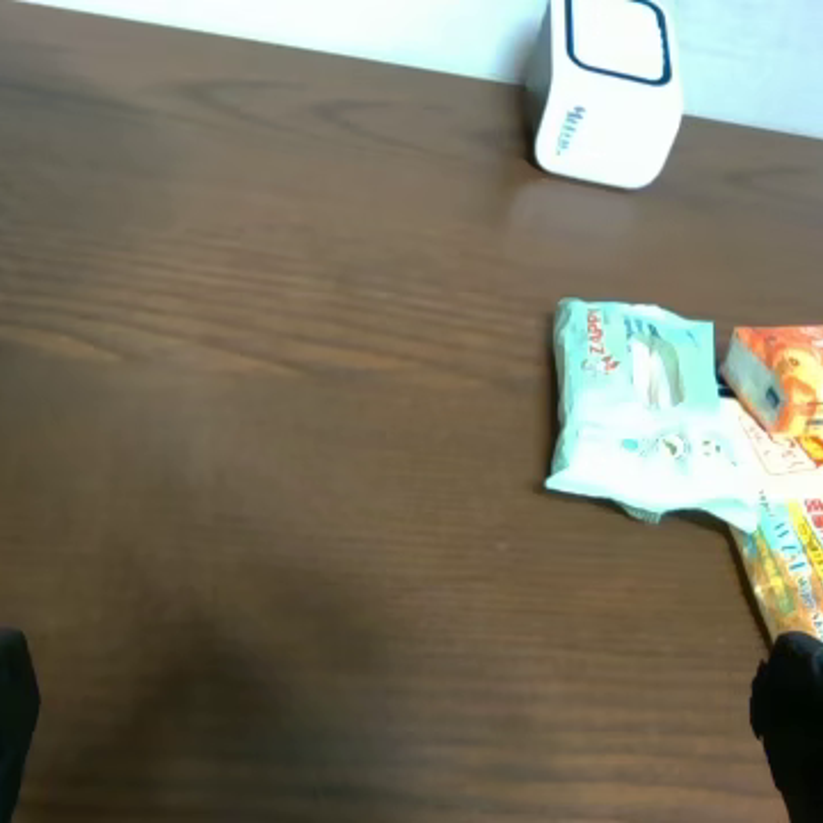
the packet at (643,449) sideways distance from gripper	101mm to the right
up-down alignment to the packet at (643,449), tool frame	69mm down
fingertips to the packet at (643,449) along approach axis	187mm
